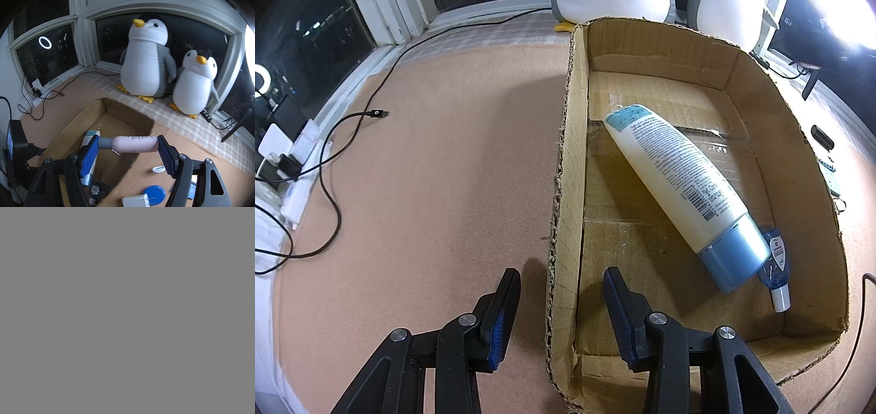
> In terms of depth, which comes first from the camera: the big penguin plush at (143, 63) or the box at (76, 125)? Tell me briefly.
It looks like the box is nearer.
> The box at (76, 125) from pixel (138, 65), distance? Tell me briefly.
I get 9.6 inches.
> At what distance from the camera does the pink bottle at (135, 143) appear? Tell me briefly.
The depth is 4.2 inches.
